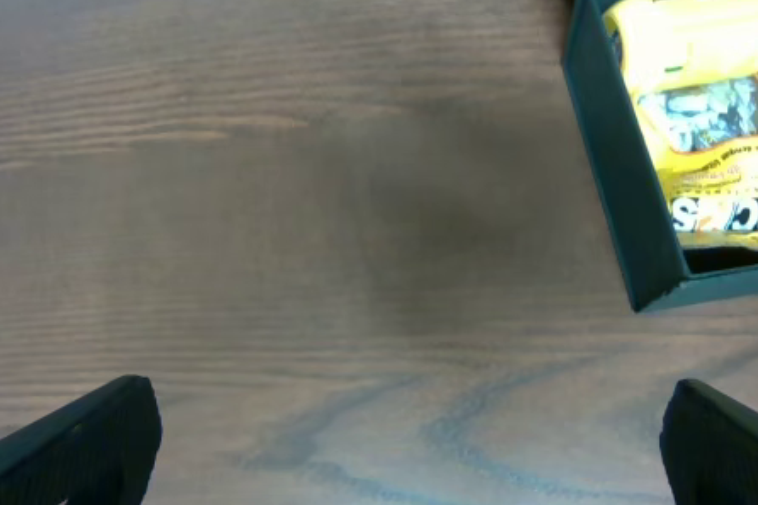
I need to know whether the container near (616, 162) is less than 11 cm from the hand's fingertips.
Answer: No
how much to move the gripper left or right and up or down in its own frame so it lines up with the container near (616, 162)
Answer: 12.2 cm to the right, 4.1 cm down
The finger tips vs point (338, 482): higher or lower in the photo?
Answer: Higher
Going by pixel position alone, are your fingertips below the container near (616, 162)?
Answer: Yes
